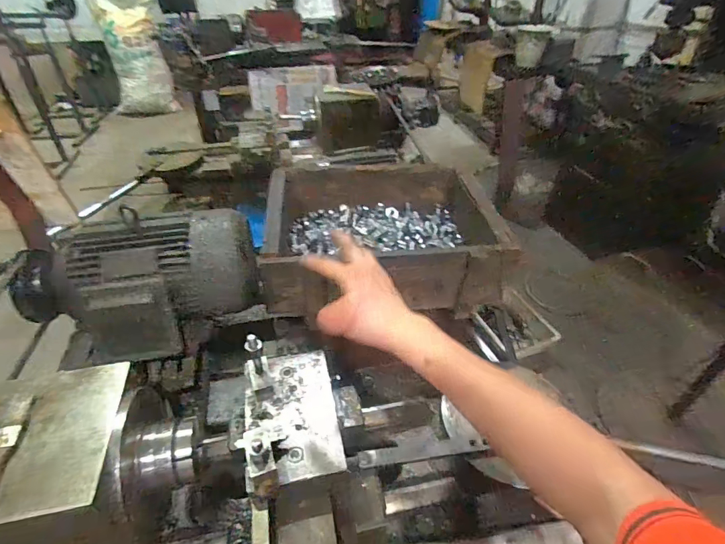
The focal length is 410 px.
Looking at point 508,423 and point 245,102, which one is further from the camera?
point 245,102

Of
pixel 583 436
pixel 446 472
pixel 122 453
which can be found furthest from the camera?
pixel 446 472

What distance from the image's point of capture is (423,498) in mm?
527

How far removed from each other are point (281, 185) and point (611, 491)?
0.658 metres

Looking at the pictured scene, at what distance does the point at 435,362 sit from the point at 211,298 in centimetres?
46.3

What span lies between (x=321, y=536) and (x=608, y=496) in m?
0.301

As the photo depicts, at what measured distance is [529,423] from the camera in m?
0.346

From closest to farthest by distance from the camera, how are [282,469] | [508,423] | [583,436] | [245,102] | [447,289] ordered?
[583,436], [508,423], [282,469], [447,289], [245,102]

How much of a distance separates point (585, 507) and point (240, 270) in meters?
0.582

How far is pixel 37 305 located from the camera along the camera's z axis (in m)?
0.673

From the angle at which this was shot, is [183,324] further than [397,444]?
Yes

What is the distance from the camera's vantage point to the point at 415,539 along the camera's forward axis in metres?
0.554

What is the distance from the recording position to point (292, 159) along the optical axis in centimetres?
124.9

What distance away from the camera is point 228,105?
8.639 feet

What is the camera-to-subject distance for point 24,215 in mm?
823

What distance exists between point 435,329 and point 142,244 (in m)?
0.537

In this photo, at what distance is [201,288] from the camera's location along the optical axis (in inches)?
27.42

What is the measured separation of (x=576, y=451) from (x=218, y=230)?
1.985 ft

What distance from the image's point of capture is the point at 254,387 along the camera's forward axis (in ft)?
1.792

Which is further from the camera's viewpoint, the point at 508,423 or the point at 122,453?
the point at 122,453

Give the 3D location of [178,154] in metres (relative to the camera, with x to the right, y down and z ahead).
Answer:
(-0.562, -0.360, 1.252)

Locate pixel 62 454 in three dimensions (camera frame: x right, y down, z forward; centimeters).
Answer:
(-28.2, 17.2, 38.5)

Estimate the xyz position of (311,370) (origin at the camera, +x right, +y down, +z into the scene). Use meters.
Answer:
(-0.073, 0.140, 0.581)
